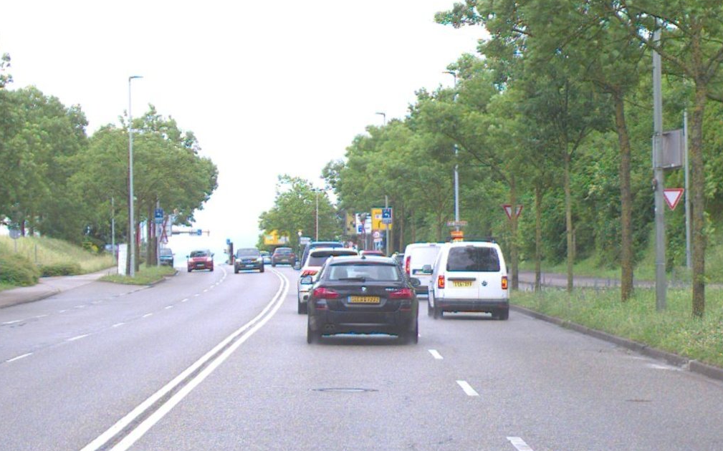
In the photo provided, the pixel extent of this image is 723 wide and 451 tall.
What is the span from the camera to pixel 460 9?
49473 millimetres

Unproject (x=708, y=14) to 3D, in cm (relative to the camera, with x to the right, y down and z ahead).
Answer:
(583, -352, 4138)

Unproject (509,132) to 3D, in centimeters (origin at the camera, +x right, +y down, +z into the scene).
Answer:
(406, -255, 6749)

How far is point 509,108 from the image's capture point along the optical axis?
68.4 metres

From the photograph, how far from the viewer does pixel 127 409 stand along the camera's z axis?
24.1 meters

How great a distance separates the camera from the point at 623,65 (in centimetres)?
5034

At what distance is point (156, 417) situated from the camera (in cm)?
2295

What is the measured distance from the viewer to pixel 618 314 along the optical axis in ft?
156

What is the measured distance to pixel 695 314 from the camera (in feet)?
140

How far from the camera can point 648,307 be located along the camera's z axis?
46.4 m

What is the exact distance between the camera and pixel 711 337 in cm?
3497
